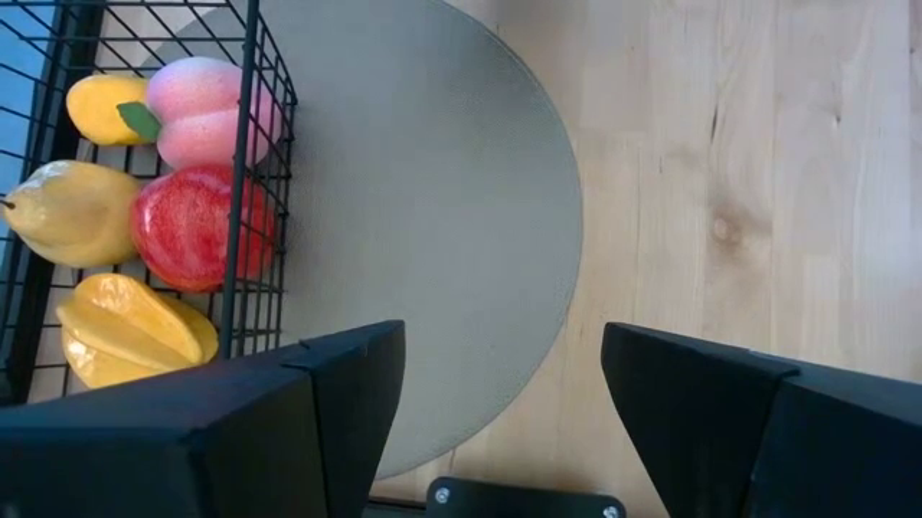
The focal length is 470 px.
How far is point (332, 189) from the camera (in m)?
0.35
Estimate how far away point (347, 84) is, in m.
0.36
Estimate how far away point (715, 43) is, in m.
0.35
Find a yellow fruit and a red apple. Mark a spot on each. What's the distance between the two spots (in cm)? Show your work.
Yellow fruit: at (97, 92), depth ≈ 31.0 cm
Red apple: at (180, 207), depth ≈ 27.9 cm
Offset across the image ≈ 11.1 cm
Depth offset = 31.0 − 27.9 = 3.1 cm
Distance = √(offset across the image² + depth offset²) = √(11.1² + 3.1²) = 11.5 cm
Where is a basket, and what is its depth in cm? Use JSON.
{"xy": [68, 38], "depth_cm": 35.1}
